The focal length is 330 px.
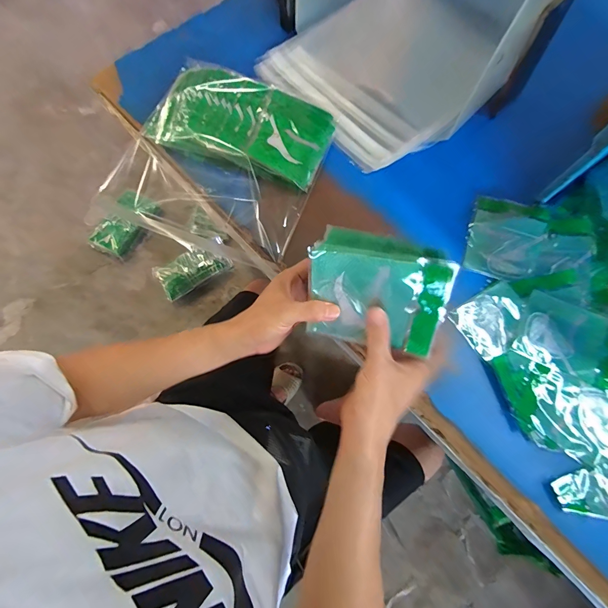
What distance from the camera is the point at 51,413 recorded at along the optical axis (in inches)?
13.77

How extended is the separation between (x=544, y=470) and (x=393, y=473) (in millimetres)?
240

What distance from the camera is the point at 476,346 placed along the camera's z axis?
46.4 centimetres

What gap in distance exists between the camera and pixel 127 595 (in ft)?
0.701

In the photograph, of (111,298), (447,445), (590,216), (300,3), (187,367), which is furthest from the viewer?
(111,298)

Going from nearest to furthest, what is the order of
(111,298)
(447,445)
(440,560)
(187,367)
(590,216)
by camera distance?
(187,367) < (447,445) < (590,216) < (440,560) < (111,298)

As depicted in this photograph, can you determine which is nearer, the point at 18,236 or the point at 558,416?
the point at 558,416

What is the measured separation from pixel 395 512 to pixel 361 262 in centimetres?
103.1

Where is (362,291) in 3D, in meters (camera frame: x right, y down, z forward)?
(0.061, -0.013, 0.345)

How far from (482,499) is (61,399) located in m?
0.878

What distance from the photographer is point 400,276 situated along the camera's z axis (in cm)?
32.5

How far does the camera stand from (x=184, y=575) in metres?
0.255

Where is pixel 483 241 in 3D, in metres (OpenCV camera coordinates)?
(0.280, -0.097, 0.515)

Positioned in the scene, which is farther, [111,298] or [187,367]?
[111,298]

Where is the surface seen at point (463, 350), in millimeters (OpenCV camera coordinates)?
(223, 65, 465)

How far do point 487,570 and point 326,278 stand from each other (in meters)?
1.237

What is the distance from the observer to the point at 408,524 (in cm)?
100.6

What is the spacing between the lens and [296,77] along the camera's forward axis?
23.86 inches

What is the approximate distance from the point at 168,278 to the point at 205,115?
0.832 meters

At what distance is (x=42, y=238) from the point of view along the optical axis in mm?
1359

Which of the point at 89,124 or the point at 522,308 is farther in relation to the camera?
the point at 89,124

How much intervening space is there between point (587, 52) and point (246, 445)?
855 mm

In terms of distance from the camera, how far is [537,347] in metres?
0.461
